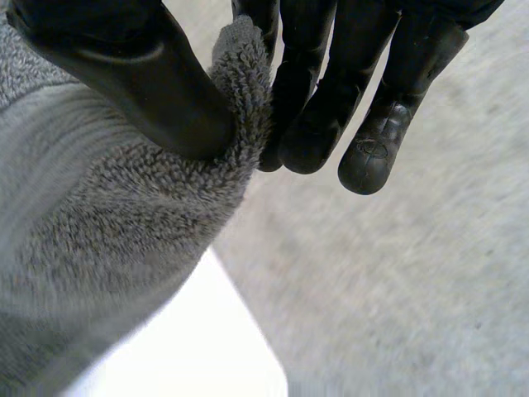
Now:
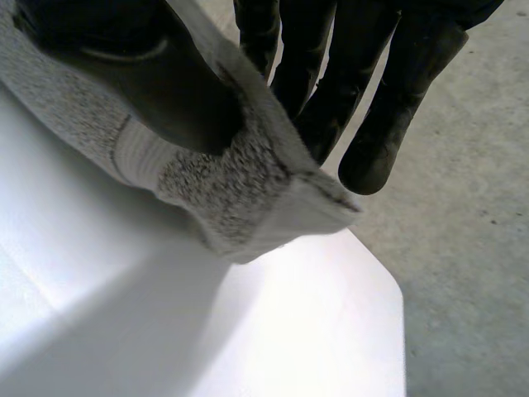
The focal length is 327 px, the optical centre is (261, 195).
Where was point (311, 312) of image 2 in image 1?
out of view
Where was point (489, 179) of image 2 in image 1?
[380, 304]
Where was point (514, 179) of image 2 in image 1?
[400, 309]
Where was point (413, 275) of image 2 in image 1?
[303, 377]
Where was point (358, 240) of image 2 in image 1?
[258, 333]
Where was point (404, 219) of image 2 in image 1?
[304, 322]
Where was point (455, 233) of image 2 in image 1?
[345, 346]
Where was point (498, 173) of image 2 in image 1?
[387, 300]
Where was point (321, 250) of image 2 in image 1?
[209, 346]
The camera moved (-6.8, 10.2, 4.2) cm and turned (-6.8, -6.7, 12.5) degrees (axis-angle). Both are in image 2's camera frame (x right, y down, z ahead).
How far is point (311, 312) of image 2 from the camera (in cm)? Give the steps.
Same point in image 1: out of view, so can't triangulate
Estimated depth ≈ 39.2 cm
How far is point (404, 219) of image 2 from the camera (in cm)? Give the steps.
Same point in image 1: (304, 322)
Lens distortion: small
With the camera's turn undone = (304, 322) rotated by (6.8, 6.7, -12.5) degrees = (363, 266)
Shift in y = 266 - 219 = 47 px
Pixels from centre = 266 - 195 = 71 px
Depth = (focal length · move down - pixels from centre · move ahead) / shift = (327 · 10.2 - 71 · 4.2) / 47 = (3335.4 - 298.2) / 47 = 3037.2 / 47 = 64.6 cm
